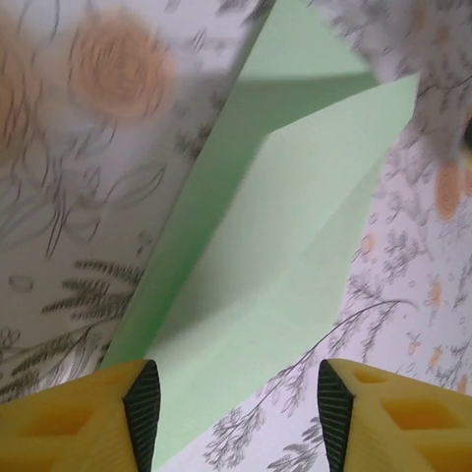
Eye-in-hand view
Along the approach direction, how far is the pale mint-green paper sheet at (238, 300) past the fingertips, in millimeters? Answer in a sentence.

Projected onto the approach axis, the distance from the fingertips to the pale mint-green paper sheet at (238, 300) comes to 46 mm.

